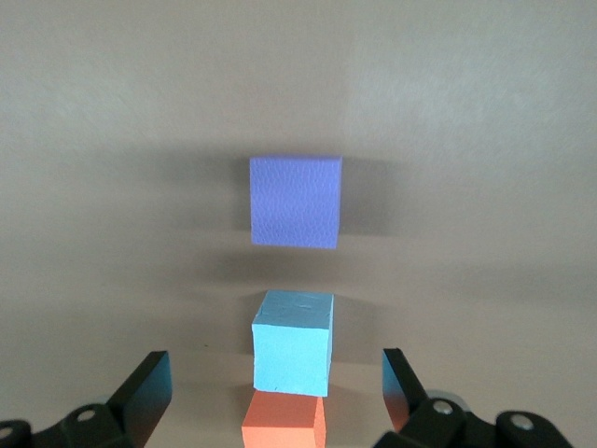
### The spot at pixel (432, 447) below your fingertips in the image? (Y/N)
Y.

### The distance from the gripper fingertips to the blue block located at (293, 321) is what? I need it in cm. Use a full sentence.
The distance from the fingertips to the blue block located at (293, 321) is 11.3 centimetres.

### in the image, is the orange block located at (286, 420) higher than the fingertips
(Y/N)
N.

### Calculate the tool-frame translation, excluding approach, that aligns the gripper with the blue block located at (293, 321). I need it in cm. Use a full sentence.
The sideways and vertical offset from the gripper's axis to the blue block located at (293, 321) is 0.6 centimetres to the right and 2.7 centimetres down.

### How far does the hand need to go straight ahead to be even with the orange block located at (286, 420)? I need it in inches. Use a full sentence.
In the pointing direction, the distance still to close between the jaws and the orange block located at (286, 420) is 4.9 inches.

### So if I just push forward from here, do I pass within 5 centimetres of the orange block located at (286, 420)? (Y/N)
N

